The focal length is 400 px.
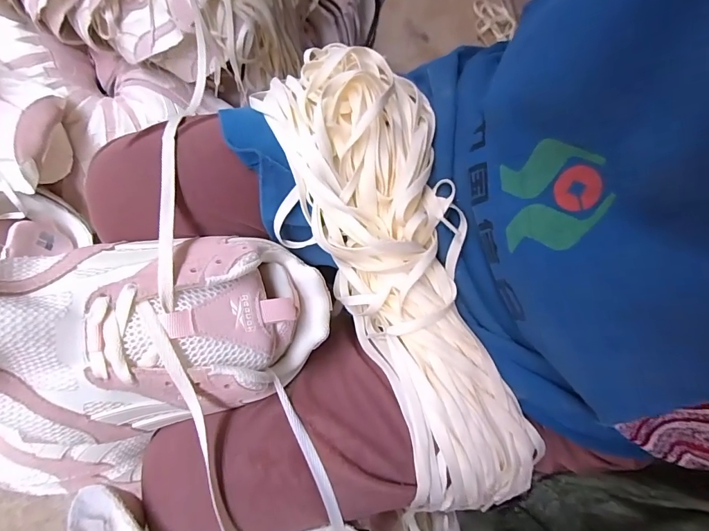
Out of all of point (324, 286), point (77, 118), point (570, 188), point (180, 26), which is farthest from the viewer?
point (77, 118)

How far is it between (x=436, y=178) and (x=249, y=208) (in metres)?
0.15

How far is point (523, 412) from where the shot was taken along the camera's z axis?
1.019 feet

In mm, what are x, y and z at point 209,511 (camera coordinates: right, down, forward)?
(-91, 154, 242)

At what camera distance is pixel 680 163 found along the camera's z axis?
18.5cm

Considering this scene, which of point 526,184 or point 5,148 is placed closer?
point 526,184

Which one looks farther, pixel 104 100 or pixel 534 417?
pixel 104 100

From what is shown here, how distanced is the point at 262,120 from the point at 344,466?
0.26 m

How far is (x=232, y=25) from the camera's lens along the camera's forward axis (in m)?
0.51

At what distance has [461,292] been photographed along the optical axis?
317mm

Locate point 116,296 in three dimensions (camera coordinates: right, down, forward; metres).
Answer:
(-0.139, 0.018, 0.220)

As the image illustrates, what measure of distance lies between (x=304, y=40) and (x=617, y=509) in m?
0.81

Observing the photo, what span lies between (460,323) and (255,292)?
0.508 ft

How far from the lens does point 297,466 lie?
0.828 feet

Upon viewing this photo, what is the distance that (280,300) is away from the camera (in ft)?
0.87

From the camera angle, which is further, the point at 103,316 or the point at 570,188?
the point at 570,188

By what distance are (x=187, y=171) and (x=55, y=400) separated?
0.17 m

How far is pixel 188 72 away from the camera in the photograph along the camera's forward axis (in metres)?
0.57

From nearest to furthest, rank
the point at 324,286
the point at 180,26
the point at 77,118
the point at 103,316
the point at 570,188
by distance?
the point at 103,316, the point at 570,188, the point at 324,286, the point at 180,26, the point at 77,118

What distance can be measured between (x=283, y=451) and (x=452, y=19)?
0.97m

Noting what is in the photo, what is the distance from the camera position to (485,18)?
0.88 m

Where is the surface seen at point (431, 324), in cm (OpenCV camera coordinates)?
(5.6, 4.4, 30.5)

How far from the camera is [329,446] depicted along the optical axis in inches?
10.24
